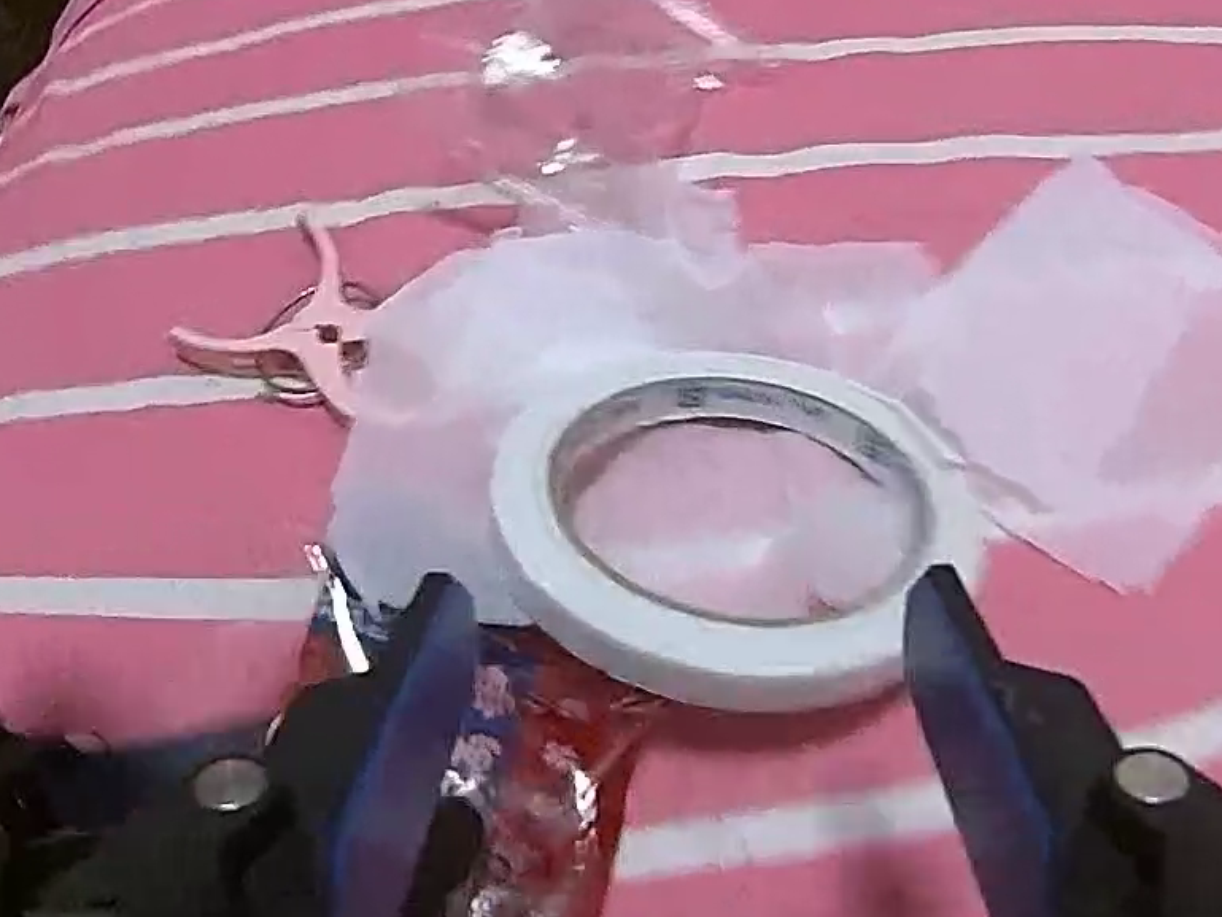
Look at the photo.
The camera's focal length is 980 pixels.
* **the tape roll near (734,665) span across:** 10.4 cm
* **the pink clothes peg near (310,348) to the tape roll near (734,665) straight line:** 14.6 cm
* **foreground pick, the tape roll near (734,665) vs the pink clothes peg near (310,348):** the tape roll
